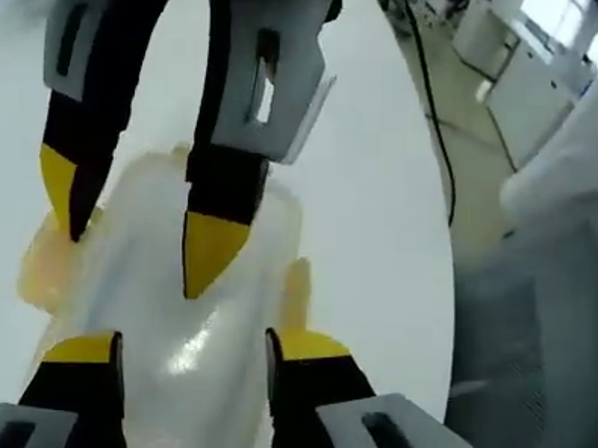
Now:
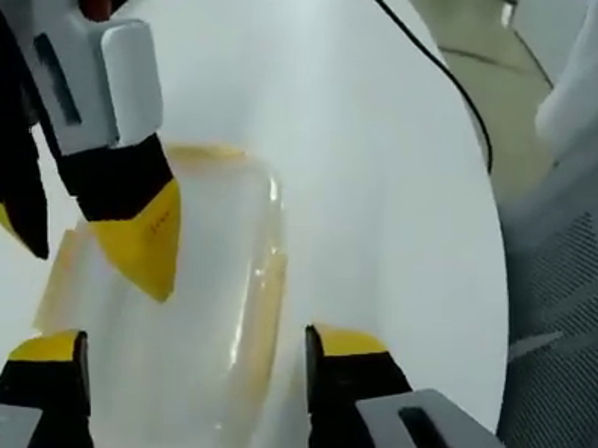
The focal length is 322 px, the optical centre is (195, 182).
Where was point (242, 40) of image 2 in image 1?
hidden
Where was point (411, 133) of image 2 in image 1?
[389, 185]
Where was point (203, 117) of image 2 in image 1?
hidden
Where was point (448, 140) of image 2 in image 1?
[420, 197]
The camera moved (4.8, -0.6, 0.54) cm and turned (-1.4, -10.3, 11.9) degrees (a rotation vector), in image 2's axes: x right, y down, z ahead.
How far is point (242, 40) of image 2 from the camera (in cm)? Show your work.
Same point in image 1: hidden, so can't triangulate
Depth by eye ≈ 36.2 cm
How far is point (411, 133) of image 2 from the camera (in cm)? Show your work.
Same point in image 1: (389, 185)
Lens distortion: too large to triangulate
Depth by eye ≈ 24.0 cm
